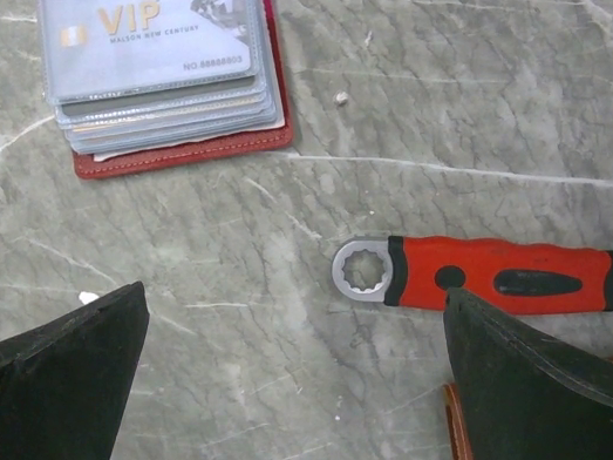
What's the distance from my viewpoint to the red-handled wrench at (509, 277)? It's roughly 9.2 inches from the lens.
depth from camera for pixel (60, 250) Roughly 10.0 inches.
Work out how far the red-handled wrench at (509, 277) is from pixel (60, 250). They're about 8.6 inches apart.
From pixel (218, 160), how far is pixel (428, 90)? I'd say 4.1 inches.
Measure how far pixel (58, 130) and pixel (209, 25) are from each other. Somewhere around 3.7 inches.
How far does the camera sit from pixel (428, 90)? Estimated at 9.4 inches.
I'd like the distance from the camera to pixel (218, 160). About 9.7 inches.
